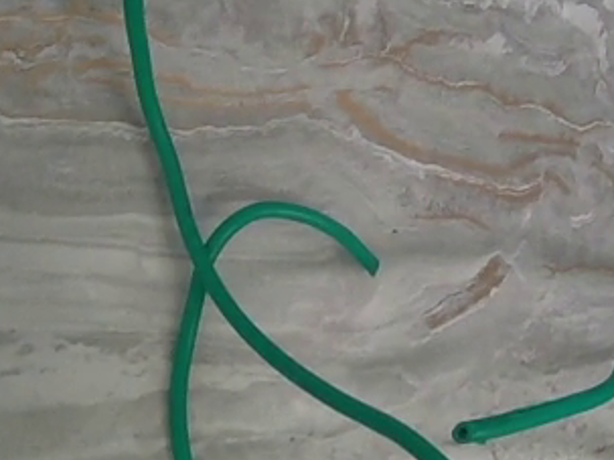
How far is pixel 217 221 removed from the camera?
0.485ft

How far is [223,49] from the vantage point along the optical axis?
151mm

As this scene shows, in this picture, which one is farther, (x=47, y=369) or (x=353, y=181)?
(x=353, y=181)

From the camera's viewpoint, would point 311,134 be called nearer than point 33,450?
No

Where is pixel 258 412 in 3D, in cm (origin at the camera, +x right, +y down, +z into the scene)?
(-0.9, 3.4, 14.8)

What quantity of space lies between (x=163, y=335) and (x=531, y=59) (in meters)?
0.103

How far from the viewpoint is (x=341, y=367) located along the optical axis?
0.508ft

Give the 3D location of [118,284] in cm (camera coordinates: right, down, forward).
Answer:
(-3.2, 0.9, 14.0)

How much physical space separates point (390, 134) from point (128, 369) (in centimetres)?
6.9

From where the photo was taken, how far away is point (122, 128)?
14.3 cm

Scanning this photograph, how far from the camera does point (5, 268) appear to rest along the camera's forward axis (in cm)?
13.4

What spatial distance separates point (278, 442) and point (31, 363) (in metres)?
0.046

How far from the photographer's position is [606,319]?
0.596 feet

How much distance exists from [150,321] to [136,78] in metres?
0.043

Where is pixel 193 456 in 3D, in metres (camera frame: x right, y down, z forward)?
(-0.020, 0.040, 0.142)

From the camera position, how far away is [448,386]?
164 millimetres

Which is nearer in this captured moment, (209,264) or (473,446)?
(209,264)

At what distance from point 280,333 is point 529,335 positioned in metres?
0.059

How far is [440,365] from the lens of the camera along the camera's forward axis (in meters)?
0.163

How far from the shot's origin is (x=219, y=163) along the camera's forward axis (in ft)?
0.488

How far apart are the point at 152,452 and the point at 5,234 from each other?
0.044m
